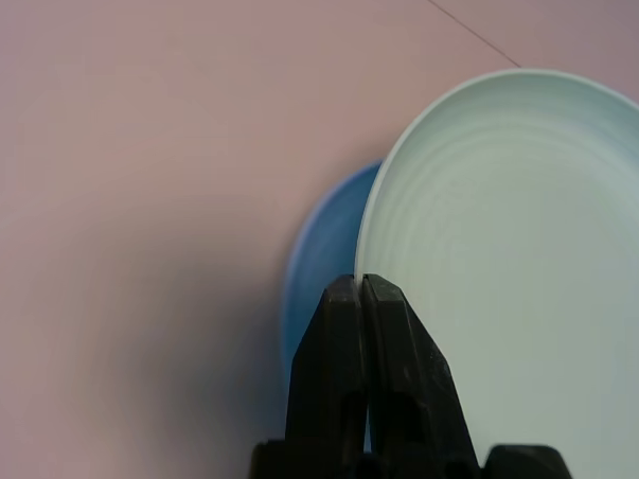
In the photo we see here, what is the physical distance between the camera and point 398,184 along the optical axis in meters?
0.147

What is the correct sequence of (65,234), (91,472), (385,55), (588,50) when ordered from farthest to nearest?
(588,50) → (385,55) → (65,234) → (91,472)

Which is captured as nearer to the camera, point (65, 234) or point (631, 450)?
point (631, 450)

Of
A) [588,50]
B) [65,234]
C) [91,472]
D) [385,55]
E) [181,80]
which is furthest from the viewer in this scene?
[588,50]

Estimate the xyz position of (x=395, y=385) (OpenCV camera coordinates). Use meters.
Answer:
(0.014, 0.026, 0.074)

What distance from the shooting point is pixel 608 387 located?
15.4cm

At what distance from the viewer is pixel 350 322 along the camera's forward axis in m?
0.089

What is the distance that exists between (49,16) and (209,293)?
0.535ft

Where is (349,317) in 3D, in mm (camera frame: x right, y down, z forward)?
(7, 17, 91)

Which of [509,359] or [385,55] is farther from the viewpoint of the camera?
[385,55]

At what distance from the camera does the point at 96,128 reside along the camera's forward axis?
190 millimetres

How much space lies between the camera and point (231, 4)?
25.3cm

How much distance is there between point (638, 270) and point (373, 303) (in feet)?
0.465

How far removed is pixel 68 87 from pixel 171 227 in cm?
8.5

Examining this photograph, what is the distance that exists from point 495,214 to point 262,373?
0.369ft

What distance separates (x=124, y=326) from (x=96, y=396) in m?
0.026

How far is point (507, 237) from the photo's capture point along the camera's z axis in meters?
0.162

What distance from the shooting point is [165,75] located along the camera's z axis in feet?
0.706

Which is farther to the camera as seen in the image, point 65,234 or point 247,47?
point 247,47

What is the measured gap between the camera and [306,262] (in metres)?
0.193

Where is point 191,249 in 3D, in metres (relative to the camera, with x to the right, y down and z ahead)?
(-0.056, 0.004, 0.181)

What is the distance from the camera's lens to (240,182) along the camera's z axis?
20.3cm

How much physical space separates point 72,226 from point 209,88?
0.100m
